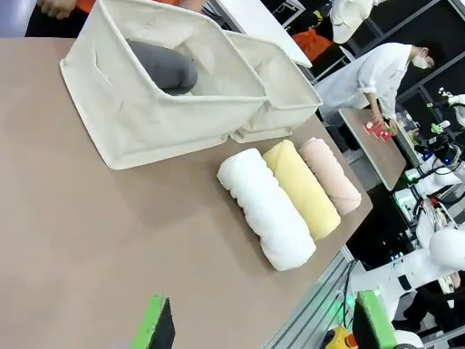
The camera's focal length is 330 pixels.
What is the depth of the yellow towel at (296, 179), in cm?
67.0
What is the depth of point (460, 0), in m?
2.615
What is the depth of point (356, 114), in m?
2.175
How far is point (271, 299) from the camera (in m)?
0.514
